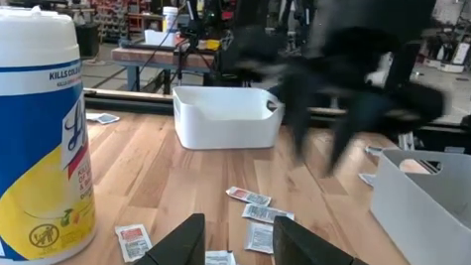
Counting only the direction the gripper points, the white bin located at (457,228) is ahead of the jaw tips by 14 cm.
The white bin located at (457,228) lies to the gripper's right.
